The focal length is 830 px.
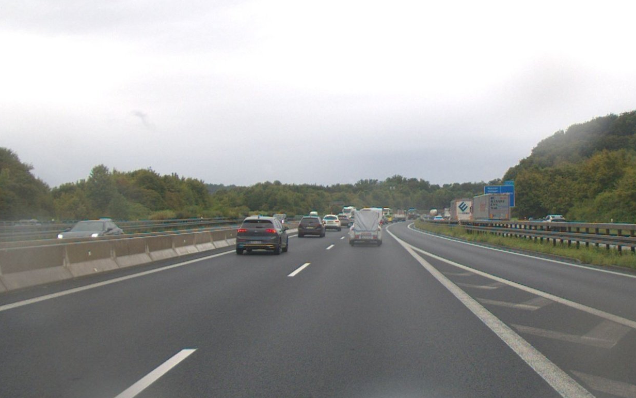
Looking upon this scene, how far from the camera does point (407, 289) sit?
1787 cm

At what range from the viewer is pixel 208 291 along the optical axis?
17322 millimetres

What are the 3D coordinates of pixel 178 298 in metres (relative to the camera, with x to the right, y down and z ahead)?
(-2.56, 1.75, 15.60)

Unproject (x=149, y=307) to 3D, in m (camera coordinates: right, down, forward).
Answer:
(-2.77, 1.72, 14.05)

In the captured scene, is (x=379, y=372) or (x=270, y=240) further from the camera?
(x=270, y=240)

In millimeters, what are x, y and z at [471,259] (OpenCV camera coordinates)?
(5583, 2104, 29921)

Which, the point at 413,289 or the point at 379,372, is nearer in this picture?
the point at 379,372

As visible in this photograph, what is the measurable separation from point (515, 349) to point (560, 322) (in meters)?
2.65

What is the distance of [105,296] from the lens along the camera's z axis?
635 inches

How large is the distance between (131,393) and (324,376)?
1820 millimetres

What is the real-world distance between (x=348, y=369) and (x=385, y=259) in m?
21.4

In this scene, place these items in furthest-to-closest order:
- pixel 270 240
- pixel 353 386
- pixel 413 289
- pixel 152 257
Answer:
pixel 270 240 → pixel 152 257 → pixel 413 289 → pixel 353 386

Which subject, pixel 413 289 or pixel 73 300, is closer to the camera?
pixel 73 300

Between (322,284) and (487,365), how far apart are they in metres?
10.8

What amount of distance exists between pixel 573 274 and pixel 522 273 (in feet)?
4.55

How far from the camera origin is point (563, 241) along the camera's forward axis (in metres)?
37.4

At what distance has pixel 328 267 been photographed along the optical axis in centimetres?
2525

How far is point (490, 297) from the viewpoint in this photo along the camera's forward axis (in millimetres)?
15741

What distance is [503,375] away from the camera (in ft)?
26.4

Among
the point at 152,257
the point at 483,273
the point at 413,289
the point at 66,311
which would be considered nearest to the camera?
the point at 66,311

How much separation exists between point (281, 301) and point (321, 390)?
7.86 metres

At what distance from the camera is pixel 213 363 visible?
346 inches

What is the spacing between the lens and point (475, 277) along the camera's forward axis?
818 inches
